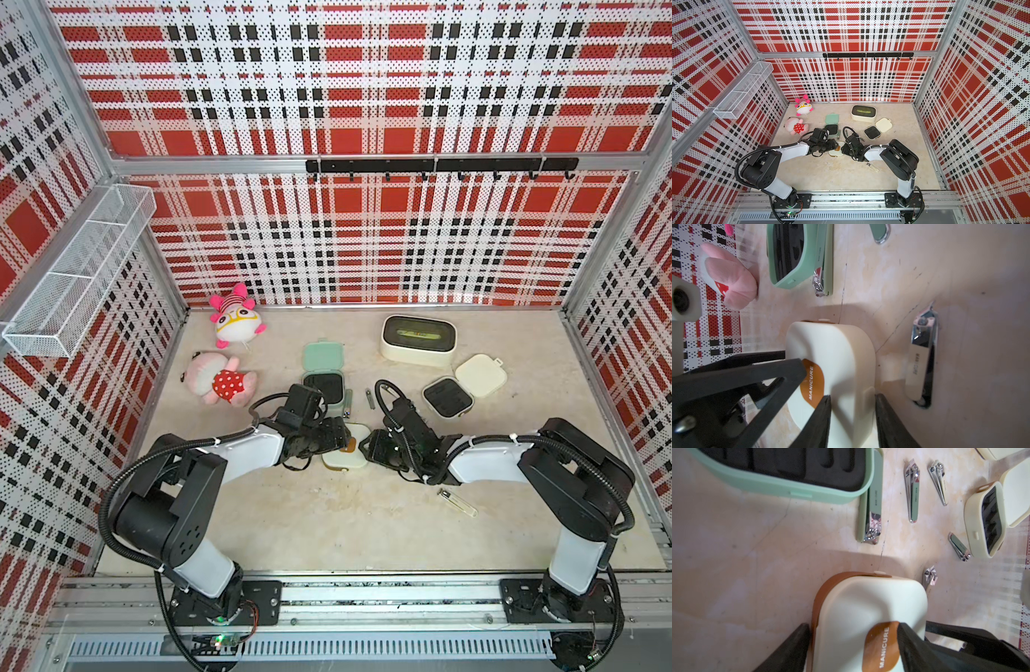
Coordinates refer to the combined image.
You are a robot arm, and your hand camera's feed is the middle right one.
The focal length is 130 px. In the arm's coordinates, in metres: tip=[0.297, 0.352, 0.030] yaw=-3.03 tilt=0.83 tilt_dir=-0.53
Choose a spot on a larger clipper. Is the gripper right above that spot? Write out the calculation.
Larger clipper: at (922, 360)
Where the gripper would land: (851, 406)
Gap right in the image: about 0.043 m
Gap up in the image: about 0.036 m
Image right, in the arm's axes = (cos(yaw), sin(yaw)) = (cos(-3.03), sin(-3.03)) = (-0.994, -0.111)
Image up, in the arm's axes = (-sin(yaw), cos(yaw)) = (0.111, -0.994)
Move = gap right * image right + gap up * image up = 0.043 * (-0.994, -0.111) + 0.036 * (0.111, -0.994) = (-0.039, -0.041) m
Goal = tip + move = (0.297, 0.352) + (-0.039, -0.041) = (0.258, 0.311) m
Length of the move = sqrt((-0.039)^2 + (-0.041)^2) = 0.057 m
Lined up (within 0.02 m)? 0.057 >= 0.02, so no
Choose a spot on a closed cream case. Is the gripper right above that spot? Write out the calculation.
Closed cream case: at (836, 350)
Where the gripper would land: (851, 406)
Gap right in the image: about -0.006 m
Gap up in the image: about 0.041 m
Image right, in the arm's axes = (cos(yaw), sin(yaw)) = (cos(-3.03), sin(-3.03)) = (-0.994, -0.111)
Image up, in the arm's axes = (-sin(yaw), cos(yaw)) = (0.111, -0.994)
Move = gap right * image right + gap up * image up = -0.006 * (-0.994, -0.111) + 0.041 * (0.111, -0.994) = (0.011, -0.040) m
Goal = tip + move = (0.297, 0.352) + (0.011, -0.040) = (0.308, 0.312) m
Length of the move = sqrt(0.011^2 + (-0.040)^2) = 0.041 m
Lined up (within 0.02 m)? 0.041 >= 0.02, so no
